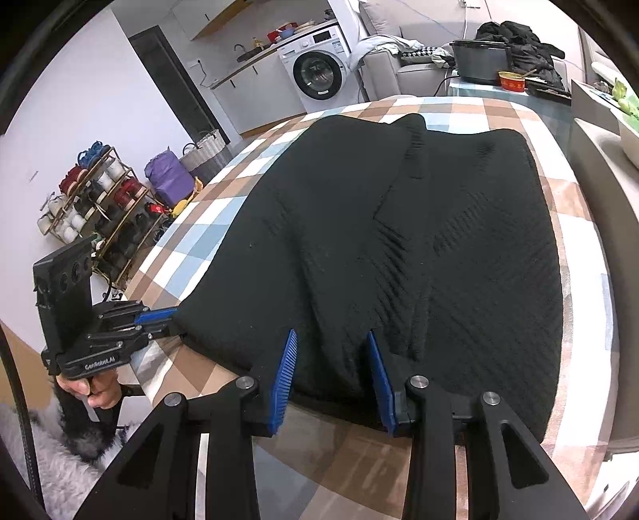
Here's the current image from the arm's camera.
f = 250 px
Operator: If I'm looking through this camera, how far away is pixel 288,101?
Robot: approx. 2108 mm
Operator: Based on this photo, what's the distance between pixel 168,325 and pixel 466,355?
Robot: approx. 261 mm
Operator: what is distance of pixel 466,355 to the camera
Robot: approx. 122 mm
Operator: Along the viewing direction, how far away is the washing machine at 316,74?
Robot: approx. 1690 mm
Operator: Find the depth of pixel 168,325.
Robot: approx. 210 mm
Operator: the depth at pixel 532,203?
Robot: approx. 151 mm
